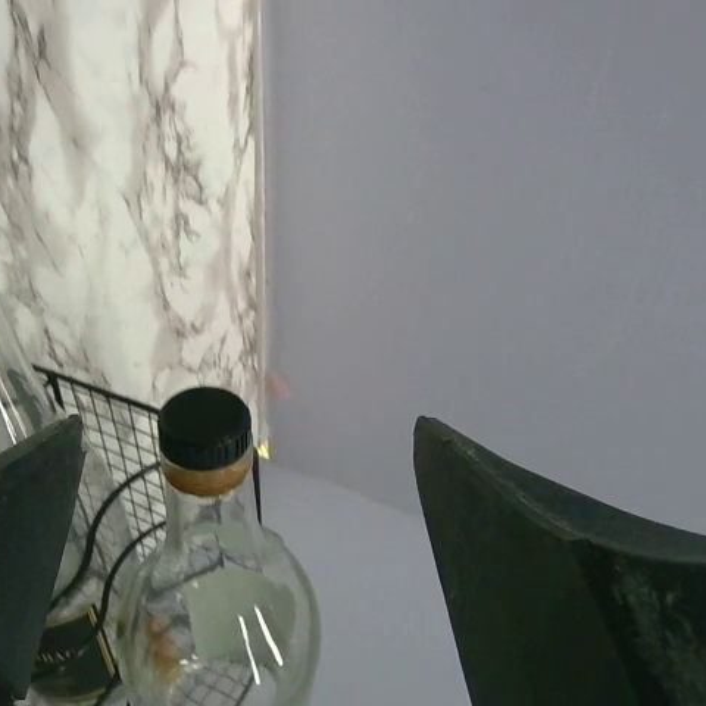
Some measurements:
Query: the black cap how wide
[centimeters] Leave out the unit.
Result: 2.7
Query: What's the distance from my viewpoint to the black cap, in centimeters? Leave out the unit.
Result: 17.3
